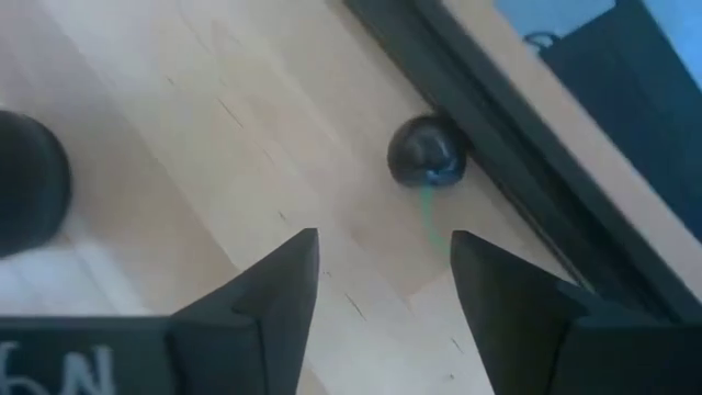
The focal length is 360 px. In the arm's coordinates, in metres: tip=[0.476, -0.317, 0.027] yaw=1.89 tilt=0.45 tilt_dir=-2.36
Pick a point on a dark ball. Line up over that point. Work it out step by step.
Dark ball: at (428, 144)
Where the gripper would land: (389, 251)
Error right in the picture ≈ 0.013 m
Error up in the picture ≈ 0.036 m
Picture right, in the arm's axes = (cos(yaw), sin(yaw)) = (cos(1.89), sin(1.89)) = (-0.314, 0.949)
Picture up, in the arm's axes = (-sin(yaw), cos(yaw)) = (-0.949, -0.314)
Move = error right × picture right + error up × picture up = 0.013 × (-0.314, 0.949) + 0.036 × (-0.949, -0.314) = (-0.038, 0.001) m
Target = tip + move = (0.476, -0.317) + (-0.038, 0.001) = (0.438, -0.316) m
Distance to move = √((-0.038)² + 0.001²) = 0.038 m
Already lined up (within 0.02 m)? 0.038 ≥ 0.02, so no
